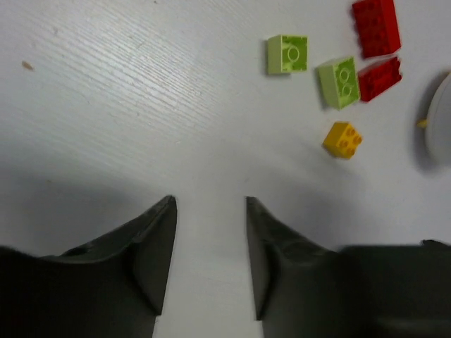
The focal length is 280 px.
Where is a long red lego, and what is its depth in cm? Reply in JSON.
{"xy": [376, 22], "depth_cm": 28.1}
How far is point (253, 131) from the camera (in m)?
0.27
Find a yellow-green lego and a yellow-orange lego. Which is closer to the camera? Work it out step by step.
Yellow-green lego: pixel (287, 49), depth ≈ 24.8 cm
Yellow-orange lego: pixel (342, 142), depth ≈ 30.1 cm
Compare the depths: 24.8 < 30.1
Closer to the camera: yellow-green lego
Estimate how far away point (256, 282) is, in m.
0.11
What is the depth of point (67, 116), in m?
0.20
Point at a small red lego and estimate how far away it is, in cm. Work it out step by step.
Location: (382, 74)
Edges: (372, 65), (386, 90)
Size in pixels = √((386 − 372)² + (90 − 65)²) = 29 px
True size ≈ 3.4 cm
Depth = focal length × true size ÷ size in pixels = 280 × 3.4 ÷ 29 = 32.8 cm
